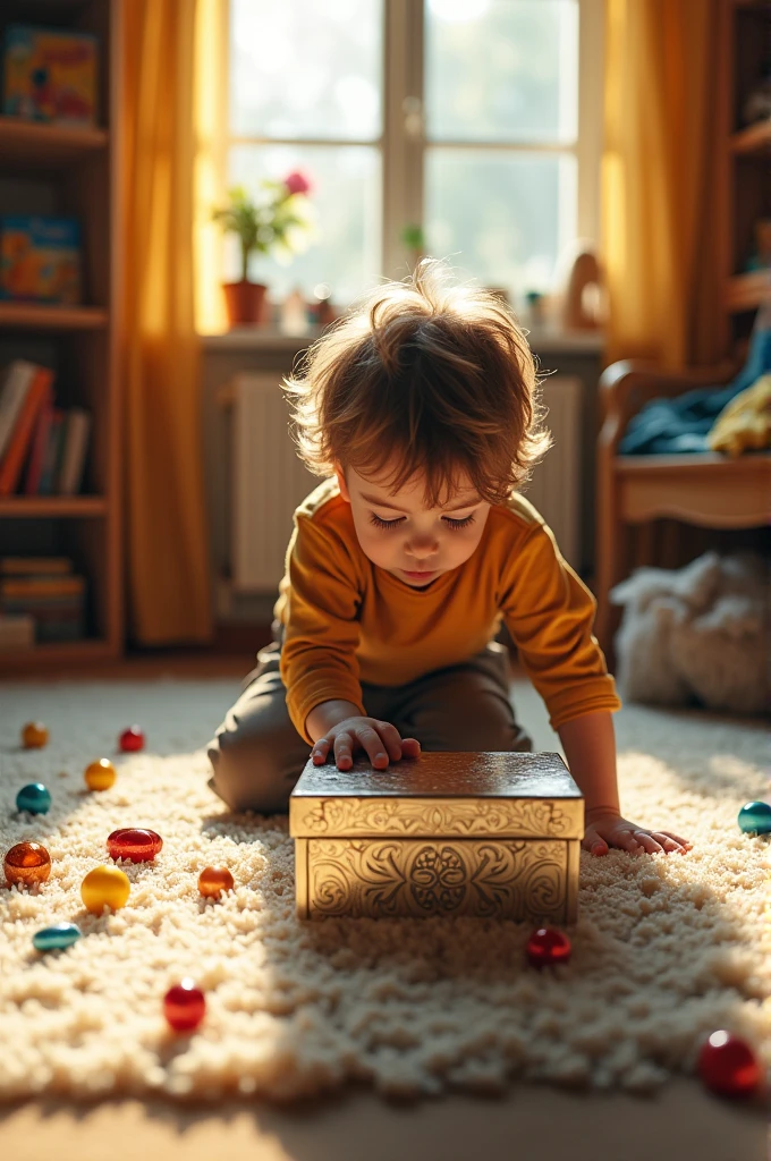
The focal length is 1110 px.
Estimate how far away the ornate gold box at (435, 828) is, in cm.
80.4
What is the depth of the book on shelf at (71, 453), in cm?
230.9
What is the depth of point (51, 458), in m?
2.303
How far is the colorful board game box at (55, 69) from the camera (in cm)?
219.3
